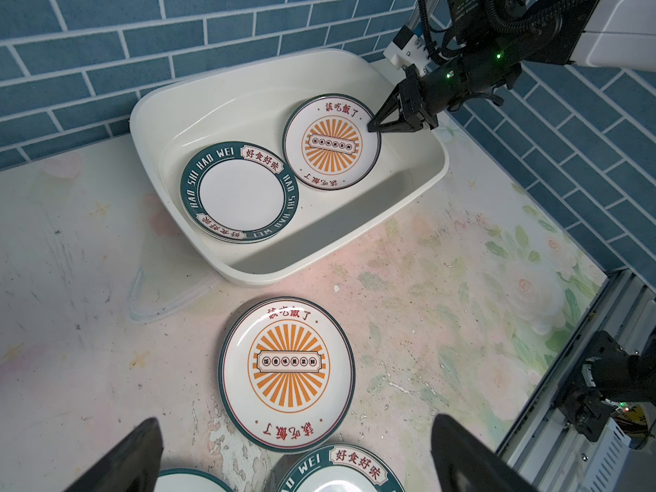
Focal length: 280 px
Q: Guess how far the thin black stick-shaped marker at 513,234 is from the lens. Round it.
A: I can't find the thin black stick-shaped marker in this picture.
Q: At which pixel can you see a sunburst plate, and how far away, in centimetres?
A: 331,142, 53 centimeters
